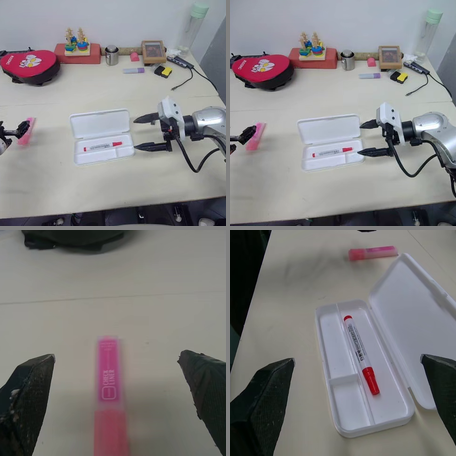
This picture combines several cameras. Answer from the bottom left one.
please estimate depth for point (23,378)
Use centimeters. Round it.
Maybe 7 centimeters.

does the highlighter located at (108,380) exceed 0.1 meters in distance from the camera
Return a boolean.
true

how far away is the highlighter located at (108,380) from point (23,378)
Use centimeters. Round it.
The distance is about 11 centimeters.

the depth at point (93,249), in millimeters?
Close to 321 millimeters.

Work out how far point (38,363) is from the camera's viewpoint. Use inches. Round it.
I'd estimate 3 inches.

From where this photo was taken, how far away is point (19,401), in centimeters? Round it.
I'd say 6 centimeters.

